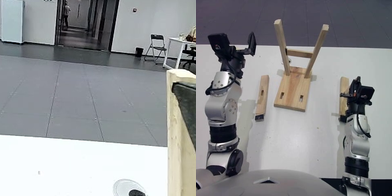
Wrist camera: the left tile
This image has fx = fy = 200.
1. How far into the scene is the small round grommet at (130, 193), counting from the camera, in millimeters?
360 mm
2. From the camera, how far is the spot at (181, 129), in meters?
0.192 m
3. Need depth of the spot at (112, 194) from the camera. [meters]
0.350 m
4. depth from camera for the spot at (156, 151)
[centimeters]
48.4 cm
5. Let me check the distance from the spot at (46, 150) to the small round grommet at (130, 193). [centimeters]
18.3 cm
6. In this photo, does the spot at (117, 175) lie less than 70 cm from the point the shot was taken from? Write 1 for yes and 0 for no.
1
